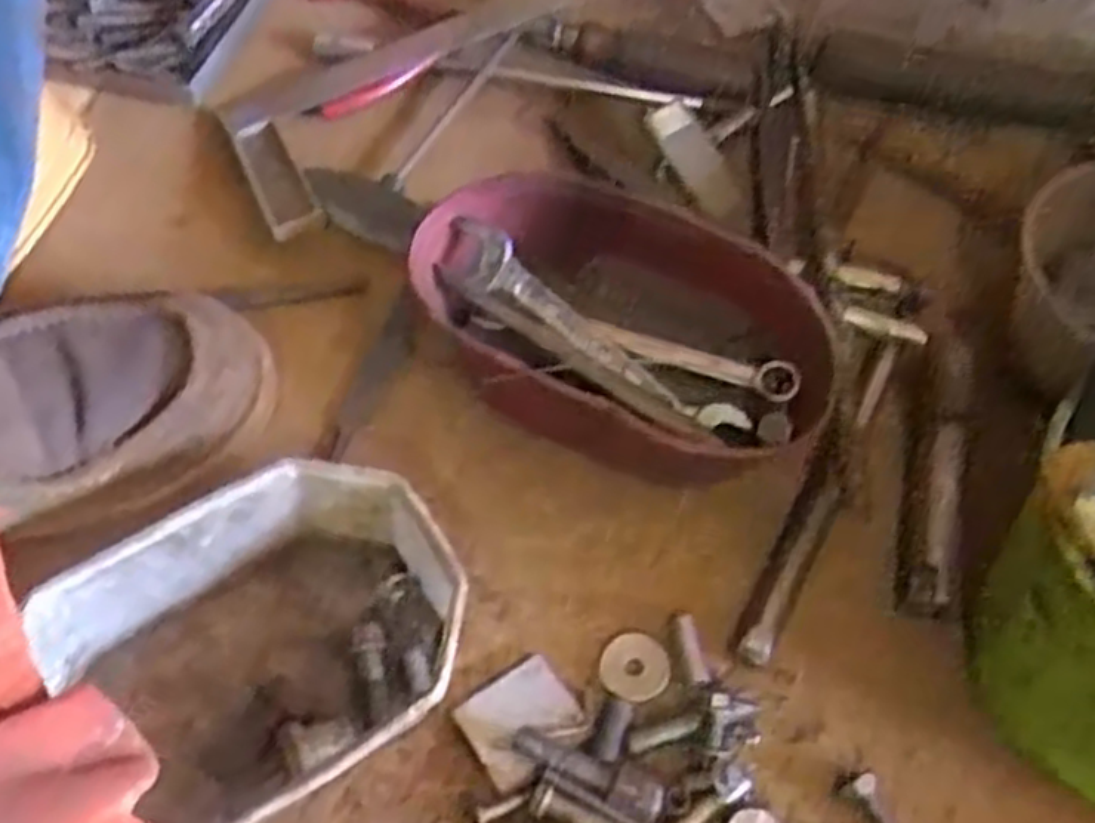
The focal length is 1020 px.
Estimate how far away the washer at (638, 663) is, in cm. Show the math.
Edges: (597, 667), (670, 667)
True size ~ 3.3 cm
Size in the image = 670 - 597 = 73 px
Distance = focal length * true size / size in the image = 1020 * 3.3 / 73 = 46.1 cm
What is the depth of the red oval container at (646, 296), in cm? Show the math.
Edges: (412, 238), (827, 411)
True size ~ 22.3 cm
Size in the image = sqrt((827 - 412)**2 + (411 - 238)**2) = 450 px
Distance = focal length * true size / size in the image = 1020 * 22.3 / 450 = 50.5 cm
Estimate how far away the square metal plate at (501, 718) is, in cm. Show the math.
Edges: (477, 759), (573, 694)
True size ~ 5.1 cm
Size in the image = sqrt((573 - 477)**2 + (759 - 694)**2) = 116 px
Distance = focal length * true size / size in the image = 1020 * 5.1 / 116 = 44.8 cm
